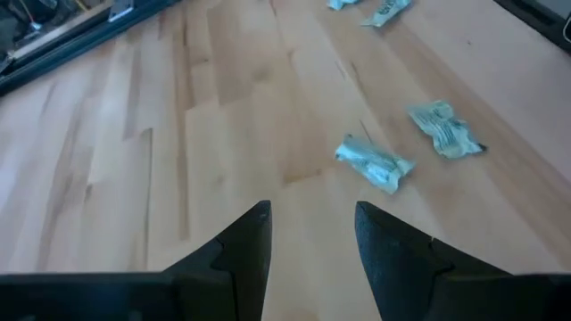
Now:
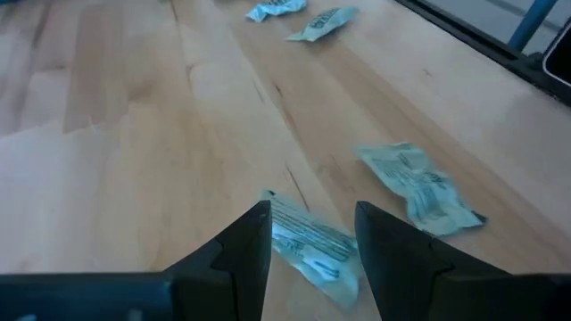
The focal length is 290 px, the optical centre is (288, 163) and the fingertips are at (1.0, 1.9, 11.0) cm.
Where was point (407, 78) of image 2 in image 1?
[451, 49]
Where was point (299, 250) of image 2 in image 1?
[366, 165]
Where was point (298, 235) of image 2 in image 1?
[366, 157]
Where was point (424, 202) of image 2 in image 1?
[445, 138]
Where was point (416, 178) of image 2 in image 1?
[442, 124]
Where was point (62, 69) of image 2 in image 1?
[207, 62]
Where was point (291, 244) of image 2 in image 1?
[362, 162]
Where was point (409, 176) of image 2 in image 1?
[437, 123]
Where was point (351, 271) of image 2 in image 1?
[394, 176]
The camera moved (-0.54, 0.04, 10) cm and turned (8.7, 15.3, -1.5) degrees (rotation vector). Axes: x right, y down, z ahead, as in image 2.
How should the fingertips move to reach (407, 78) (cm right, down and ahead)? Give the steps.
Match in image 1: (451, 49)
Lens distortion: small
Without the rotation = (451, 49) rotated by (-8.7, -15.3, 1.5) degrees = (358, 109)
Disparity in x = 358 - 407 = -49 px
Pixels from centre = 358 - 288 = 70 px
Depth = (focal length * move right - pixels from centre * move ahead) / disparity = (290 * (-0.54) - 70 * 10) / (-49) = (-156.6 - 700) / (-49) = -856.6 / (-49) = 17.5 cm
Right of the camera = (x - centre x) * depth / focal length = (407 - 288) * 17.5 / 290 = 7.2 cm
Down from the camera = (y - centre y) * depth / focal length = (78 - 163) * 17.5 / 290 = -5.1 cm
Offset = (right, down, depth) - fingertips = (7.2, -5.1, 17.5) - (1.0, 1.9, 11.0) = (6.2, -7.0, 6.5) cm
Between the fingers? no
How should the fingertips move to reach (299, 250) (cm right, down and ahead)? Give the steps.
Match in image 1: (366, 165)
Lens distortion: small
Without the rotation = (366, 165) rotated by (-8.7, -15.3, 1.5) degrees = (286, 210)
Disparity in y = 210 - 250 = -40 px
Pixels from centre = 210 - 163 = 47 px
Depth = (focal length * move down - pixels from centre * move ahead) / disparity = (290 * 0.04 - 47 * 10) / (-40) = (11.6 - 470) / (-40) = -458.4 / (-40) = 11.5 cm
Right of the camera = (x - centre x) * depth / focal length = (299 - 288) * 11.5 / 290 = 0.4 cm
Down from the camera = (y - centre y) * depth / focal length = (250 - 163) * 11.5 / 290 = 3.5 cm
Offset = (right, down, depth) - fingertips = (0.4, 3.5, 11.5) - (1.0, 1.9, 11.0) = (-0.6, 1.6, 0.5) cm
Between the fingers? maybe
